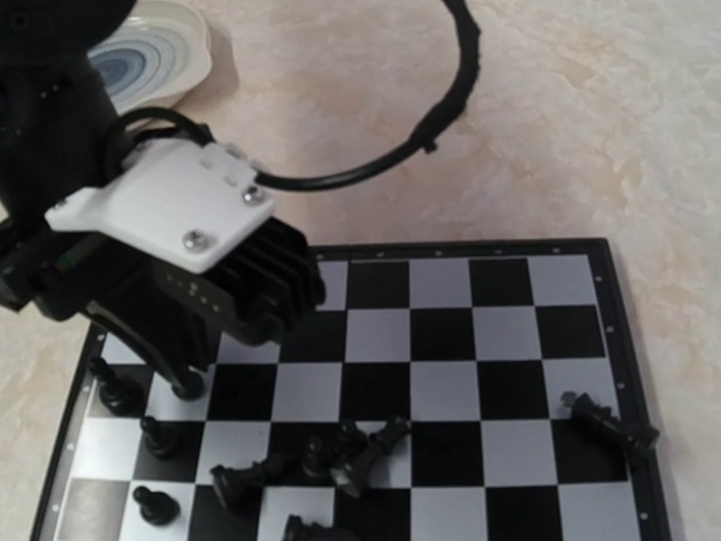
Operator: The board at [505, 363] vs the round grey spiral plate at [155, 53]: is the first one nearer the camera? True or false?
Robot: True.
Operator: What's the distance from my viewpoint to the surface at [418, 97] (cm)? Tell me briefly.
Robot: Maybe 47 cm.
Operator: Need to know if the surface at [647, 246] is further from the camera than the surface at [135, 92]. True or false?
Robot: False.
Operator: Please compare the surface at [49, 183] and the surface at [605, 224] and say which is nearer to the camera. Tell me briefly.
Robot: The surface at [49, 183], it seems.
Operator: Which has the larger depth value, the surface at [148, 311] or the surface at [78, 423]? Answer in a sentence.
Robot: The surface at [78, 423] is the farther one.
